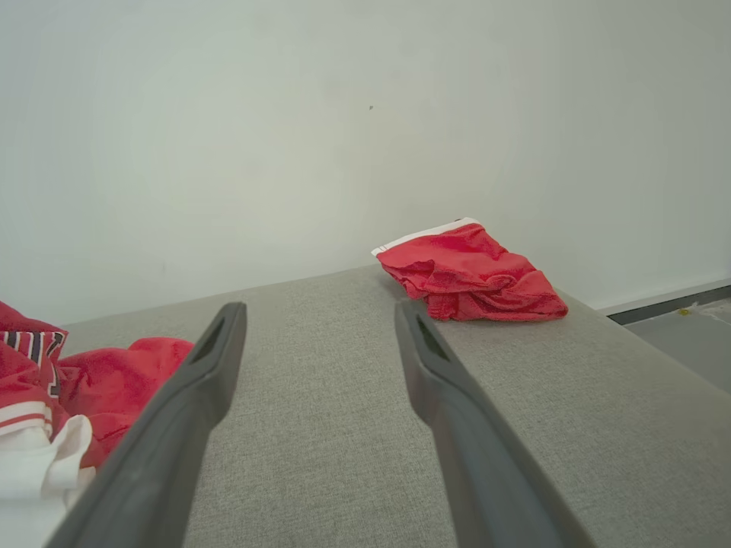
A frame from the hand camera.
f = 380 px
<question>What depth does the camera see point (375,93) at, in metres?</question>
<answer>0.610</answer>
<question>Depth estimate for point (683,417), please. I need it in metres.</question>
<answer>0.263</answer>
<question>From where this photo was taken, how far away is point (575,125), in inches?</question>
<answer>28.0</answer>
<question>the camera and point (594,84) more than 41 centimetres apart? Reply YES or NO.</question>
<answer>YES</answer>
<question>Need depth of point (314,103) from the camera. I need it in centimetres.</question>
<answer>59.0</answer>
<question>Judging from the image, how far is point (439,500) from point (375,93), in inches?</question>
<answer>22.8</answer>
